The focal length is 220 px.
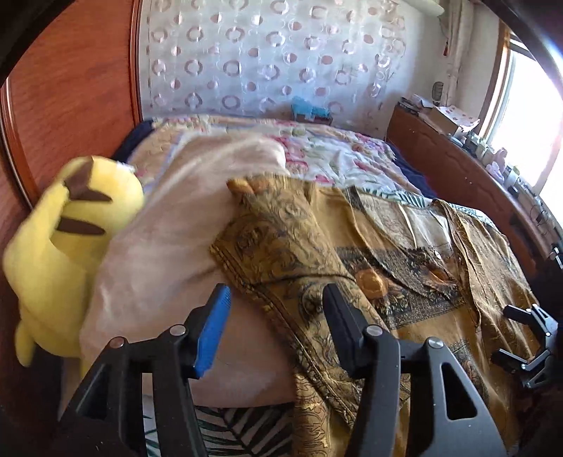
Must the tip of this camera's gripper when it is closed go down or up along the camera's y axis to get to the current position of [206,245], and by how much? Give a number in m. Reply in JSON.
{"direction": "up", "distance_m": 0.028}

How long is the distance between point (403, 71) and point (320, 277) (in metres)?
2.335

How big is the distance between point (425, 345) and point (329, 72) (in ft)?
6.630

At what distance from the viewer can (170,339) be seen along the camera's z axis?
6.8 cm

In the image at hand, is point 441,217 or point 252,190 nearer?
point 252,190

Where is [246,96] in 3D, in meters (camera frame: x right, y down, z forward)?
(-0.249, -1.167, 1.534)

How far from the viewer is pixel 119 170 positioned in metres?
0.323

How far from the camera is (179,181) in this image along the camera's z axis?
19.4 cm

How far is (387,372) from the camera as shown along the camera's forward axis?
0.167 feet

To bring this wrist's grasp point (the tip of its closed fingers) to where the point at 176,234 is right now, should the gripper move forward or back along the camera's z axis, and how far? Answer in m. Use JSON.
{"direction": "forward", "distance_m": 0.032}

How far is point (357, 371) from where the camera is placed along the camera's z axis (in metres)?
0.062

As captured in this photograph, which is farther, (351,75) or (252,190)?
(351,75)

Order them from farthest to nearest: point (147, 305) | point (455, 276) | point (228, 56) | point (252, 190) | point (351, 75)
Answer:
point (351, 75) → point (228, 56) → point (455, 276) → point (252, 190) → point (147, 305)

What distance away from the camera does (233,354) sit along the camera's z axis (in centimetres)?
10.9

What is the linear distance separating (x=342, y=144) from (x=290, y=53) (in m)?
1.041

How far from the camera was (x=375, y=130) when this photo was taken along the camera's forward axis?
1851mm

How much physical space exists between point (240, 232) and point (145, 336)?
9.8 centimetres

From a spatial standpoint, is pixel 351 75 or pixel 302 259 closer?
pixel 302 259

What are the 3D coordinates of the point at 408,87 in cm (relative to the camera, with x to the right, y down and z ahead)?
(131.8, -148.3, 147.0)

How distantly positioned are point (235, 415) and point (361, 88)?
2.174m

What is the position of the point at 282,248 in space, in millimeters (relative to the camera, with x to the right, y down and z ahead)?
(4, 7, 134)

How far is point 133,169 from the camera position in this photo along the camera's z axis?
555mm

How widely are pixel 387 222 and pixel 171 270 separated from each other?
0.772 ft

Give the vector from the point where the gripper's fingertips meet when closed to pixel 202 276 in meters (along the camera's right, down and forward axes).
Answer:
(-0.051, -0.007, 0.013)

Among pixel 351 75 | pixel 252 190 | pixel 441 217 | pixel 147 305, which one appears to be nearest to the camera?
pixel 147 305

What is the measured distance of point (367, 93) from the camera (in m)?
1.545

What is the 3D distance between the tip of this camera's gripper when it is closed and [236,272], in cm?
2.8
